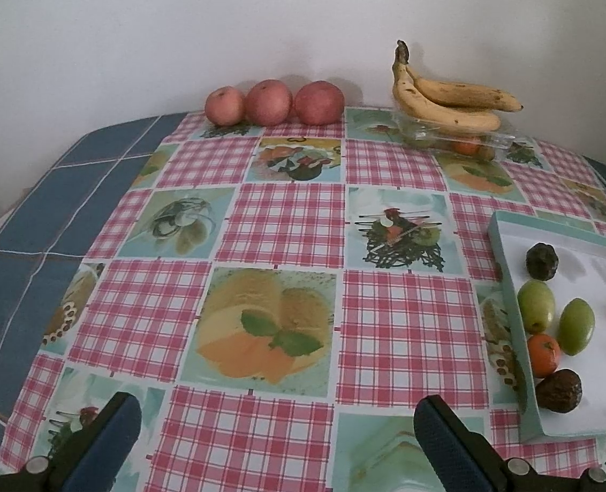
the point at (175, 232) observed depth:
13.7 in.
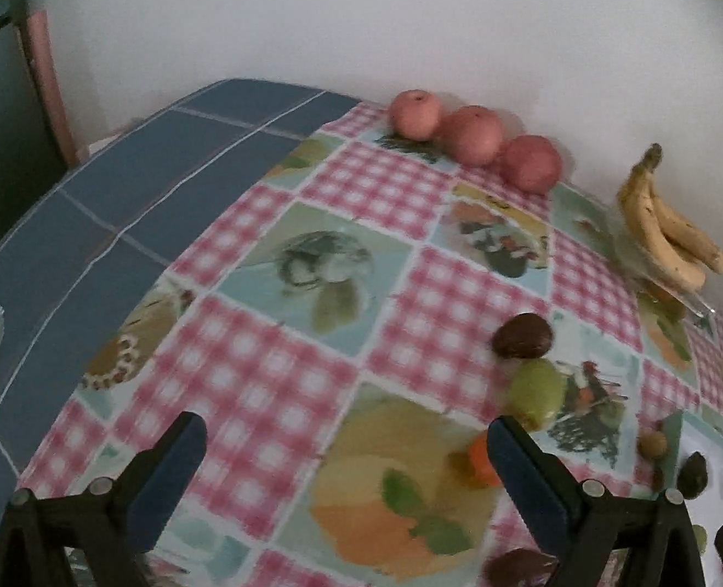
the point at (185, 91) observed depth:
22.2 in.
